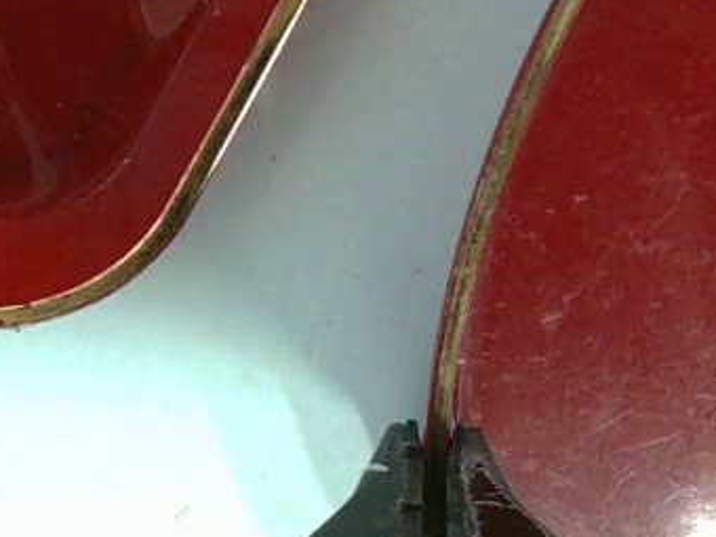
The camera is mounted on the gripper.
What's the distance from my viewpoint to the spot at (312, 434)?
155 mm

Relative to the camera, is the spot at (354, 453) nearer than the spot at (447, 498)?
no

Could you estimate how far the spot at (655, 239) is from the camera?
133 mm

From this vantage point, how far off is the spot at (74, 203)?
136 mm

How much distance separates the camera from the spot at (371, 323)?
149 mm

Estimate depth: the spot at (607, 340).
137 mm

